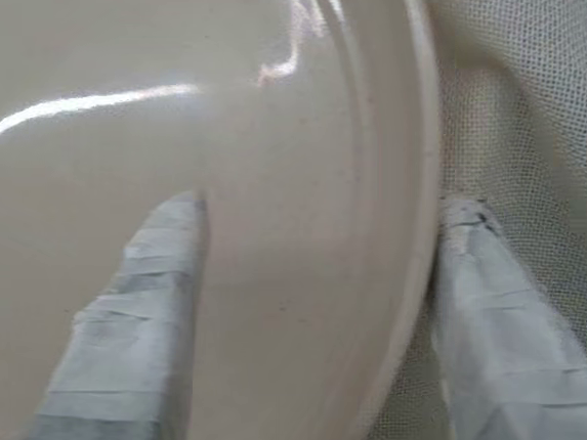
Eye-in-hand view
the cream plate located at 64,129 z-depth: 17.1 cm
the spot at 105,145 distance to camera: 16.8 cm
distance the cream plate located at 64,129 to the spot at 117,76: 2.0 cm
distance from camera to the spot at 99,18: 16.7 cm
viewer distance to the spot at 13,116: 17.5 cm
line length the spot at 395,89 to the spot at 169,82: 5.9 cm
